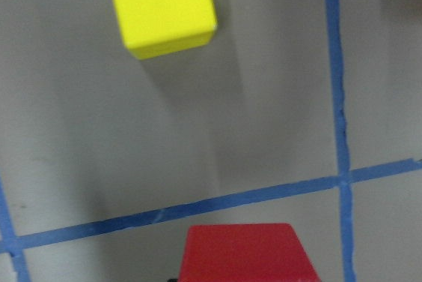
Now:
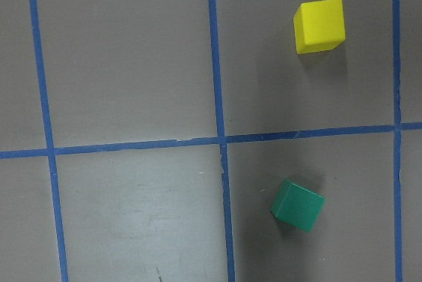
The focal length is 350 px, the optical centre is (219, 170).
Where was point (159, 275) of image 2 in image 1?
out of view
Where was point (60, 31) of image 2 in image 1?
out of view
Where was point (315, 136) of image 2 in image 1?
[195, 214]
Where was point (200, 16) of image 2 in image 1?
out of view
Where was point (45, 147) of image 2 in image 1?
out of view
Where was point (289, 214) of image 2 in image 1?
out of view
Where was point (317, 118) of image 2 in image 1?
[194, 182]
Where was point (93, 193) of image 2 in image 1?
out of view
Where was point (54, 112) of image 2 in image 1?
out of view
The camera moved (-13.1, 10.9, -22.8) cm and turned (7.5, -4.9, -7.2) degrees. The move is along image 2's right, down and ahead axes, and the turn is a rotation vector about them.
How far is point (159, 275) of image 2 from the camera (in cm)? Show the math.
Match in image 1: out of view, so can't triangulate
Depth by eye: about 50.5 cm
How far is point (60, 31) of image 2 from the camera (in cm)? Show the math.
Match in image 1: out of view, so can't triangulate
Depth by eye: about 45.0 cm
